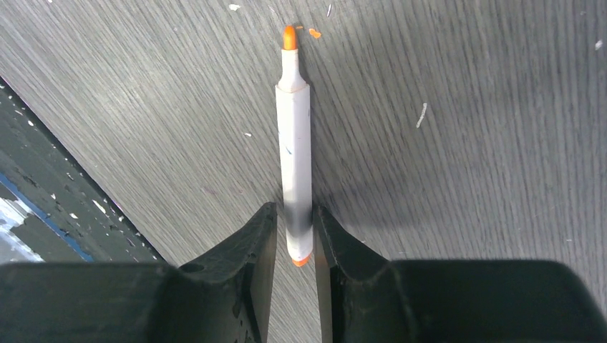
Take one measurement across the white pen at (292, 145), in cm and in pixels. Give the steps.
Real size ≈ 1.3 cm
Opposite edges: (279, 146), (310, 145)
Size in pixels = √((310 - 279)² + (146 - 145)²) = 31 px
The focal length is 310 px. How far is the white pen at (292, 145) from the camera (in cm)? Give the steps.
Distance from the camera = focal length · real size / size in pixels = 310 · 1.3 / 31 = 13.0 cm
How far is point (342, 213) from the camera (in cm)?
14.7
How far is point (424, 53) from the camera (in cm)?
10.1
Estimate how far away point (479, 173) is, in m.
0.119
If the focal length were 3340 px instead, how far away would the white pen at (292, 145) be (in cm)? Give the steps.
Distance from the camera = focal length · real size / size in pixels = 3340 · 1.3 / 31 = 140.1 cm
